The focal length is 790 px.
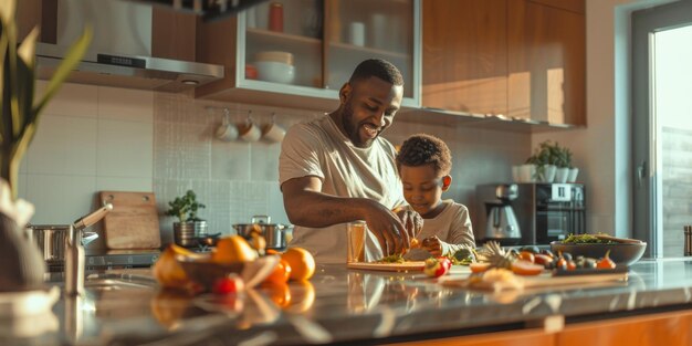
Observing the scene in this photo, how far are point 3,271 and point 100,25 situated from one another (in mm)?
2509

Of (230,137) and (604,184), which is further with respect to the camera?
(604,184)

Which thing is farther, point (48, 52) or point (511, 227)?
point (511, 227)

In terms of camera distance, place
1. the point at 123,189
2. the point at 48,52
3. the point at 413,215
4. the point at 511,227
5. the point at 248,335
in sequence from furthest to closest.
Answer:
the point at 511,227
the point at 123,189
the point at 48,52
the point at 413,215
the point at 248,335

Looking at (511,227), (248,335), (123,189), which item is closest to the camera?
(248,335)

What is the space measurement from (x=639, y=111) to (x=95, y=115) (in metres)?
3.18

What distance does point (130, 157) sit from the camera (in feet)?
12.2

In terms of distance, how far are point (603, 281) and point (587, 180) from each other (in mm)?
3474

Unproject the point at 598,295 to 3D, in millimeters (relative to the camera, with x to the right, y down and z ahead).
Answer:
(435, 211, 1365)

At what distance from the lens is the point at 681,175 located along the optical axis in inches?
186

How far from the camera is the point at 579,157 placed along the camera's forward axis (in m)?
4.99

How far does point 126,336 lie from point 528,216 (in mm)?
3988

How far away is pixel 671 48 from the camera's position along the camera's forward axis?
4.75 m

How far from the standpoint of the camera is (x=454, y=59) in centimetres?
441

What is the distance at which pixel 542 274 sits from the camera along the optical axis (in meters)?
1.63

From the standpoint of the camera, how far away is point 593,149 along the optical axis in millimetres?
4918

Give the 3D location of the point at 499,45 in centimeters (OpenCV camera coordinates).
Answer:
(90, -75, 466)

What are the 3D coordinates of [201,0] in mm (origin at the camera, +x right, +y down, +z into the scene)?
(-286, -342, 1575)

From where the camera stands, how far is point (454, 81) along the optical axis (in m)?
4.39

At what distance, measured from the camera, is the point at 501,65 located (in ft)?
15.3

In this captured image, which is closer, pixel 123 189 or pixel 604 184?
pixel 123 189

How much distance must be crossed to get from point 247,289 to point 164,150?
8.64ft

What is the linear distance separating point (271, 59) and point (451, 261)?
199 cm
